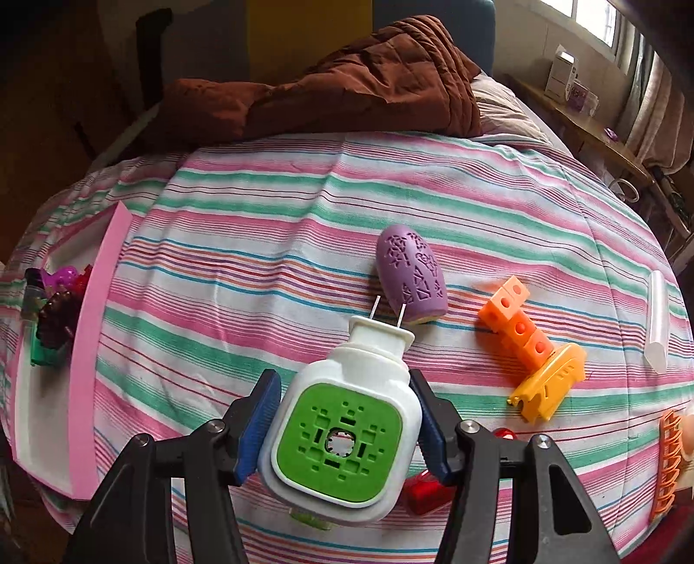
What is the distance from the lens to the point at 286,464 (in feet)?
0.242

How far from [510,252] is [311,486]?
0.229 m

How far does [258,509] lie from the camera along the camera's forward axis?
115 millimetres

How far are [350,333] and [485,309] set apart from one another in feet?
0.363

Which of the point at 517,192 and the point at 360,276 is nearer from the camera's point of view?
the point at 360,276

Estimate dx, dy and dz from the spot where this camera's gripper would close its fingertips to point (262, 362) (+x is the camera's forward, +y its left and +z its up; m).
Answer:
(0.027, 0.050, -0.001)

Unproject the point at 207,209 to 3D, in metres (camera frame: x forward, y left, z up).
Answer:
(0.228, 0.132, 0.092)

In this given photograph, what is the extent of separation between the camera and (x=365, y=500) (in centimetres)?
6.7

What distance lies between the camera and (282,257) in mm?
194

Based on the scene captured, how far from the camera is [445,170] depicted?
0.240m

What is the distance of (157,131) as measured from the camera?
261 millimetres

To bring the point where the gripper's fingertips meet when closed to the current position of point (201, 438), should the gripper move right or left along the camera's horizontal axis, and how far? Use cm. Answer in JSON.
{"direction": "left", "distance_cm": 4.4}

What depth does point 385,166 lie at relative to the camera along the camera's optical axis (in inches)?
9.83

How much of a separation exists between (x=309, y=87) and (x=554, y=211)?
32.7 cm

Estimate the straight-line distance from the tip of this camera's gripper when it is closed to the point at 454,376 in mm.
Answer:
75

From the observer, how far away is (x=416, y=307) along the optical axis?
155mm

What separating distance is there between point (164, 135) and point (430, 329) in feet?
1.395

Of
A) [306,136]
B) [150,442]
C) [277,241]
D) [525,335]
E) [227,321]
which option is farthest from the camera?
[306,136]

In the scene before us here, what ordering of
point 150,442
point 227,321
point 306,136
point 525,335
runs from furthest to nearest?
point 306,136 > point 227,321 > point 525,335 > point 150,442

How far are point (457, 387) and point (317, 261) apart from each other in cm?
13.1

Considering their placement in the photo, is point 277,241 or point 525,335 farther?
point 277,241

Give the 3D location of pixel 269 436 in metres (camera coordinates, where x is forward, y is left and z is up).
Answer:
(0.081, 0.025, -0.046)

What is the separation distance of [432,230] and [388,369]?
158 mm

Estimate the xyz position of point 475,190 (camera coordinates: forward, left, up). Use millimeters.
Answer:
(235, -139, 117)

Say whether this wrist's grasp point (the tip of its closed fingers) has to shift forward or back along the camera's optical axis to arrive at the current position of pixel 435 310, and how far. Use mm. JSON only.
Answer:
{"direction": "forward", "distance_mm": 26}

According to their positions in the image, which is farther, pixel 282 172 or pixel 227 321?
pixel 282 172

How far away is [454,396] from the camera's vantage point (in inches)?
5.81
